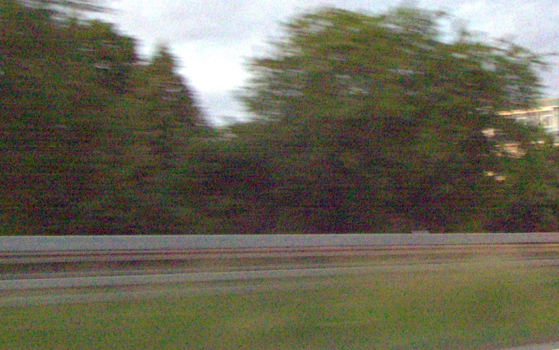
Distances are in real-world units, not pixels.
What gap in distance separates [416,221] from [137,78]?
52.3 feet

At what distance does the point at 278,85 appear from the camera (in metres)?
24.5

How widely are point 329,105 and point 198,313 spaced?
17260 millimetres

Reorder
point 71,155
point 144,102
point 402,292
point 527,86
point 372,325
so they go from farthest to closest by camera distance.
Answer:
1. point 144,102
2. point 527,86
3. point 71,155
4. point 402,292
5. point 372,325

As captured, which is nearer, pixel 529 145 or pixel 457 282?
pixel 457 282

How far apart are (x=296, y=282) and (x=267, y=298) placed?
49cm

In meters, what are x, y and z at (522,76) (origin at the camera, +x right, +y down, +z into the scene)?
(11.16, -4.34, 28.58)

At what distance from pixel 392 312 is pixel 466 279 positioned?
4.21ft

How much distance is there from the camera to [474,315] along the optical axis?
26.1ft

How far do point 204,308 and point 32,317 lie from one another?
67.2 inches

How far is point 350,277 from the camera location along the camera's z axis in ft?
28.4

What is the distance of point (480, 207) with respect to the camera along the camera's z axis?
97.5 feet

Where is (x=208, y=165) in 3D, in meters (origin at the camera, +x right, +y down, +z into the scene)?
(-2.67, -0.31, 23.72)

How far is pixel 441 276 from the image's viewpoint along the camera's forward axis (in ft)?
28.3

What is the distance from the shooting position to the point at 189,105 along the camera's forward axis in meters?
32.1

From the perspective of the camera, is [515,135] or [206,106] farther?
[206,106]

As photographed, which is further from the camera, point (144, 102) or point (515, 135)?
point (144, 102)

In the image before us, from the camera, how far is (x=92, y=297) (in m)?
6.95

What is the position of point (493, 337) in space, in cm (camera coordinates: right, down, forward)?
(242, 176, 691)

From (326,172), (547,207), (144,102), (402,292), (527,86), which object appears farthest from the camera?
(547,207)

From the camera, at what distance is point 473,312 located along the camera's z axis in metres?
7.98

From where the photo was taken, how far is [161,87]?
32.1m

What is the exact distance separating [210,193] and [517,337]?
58.3 ft
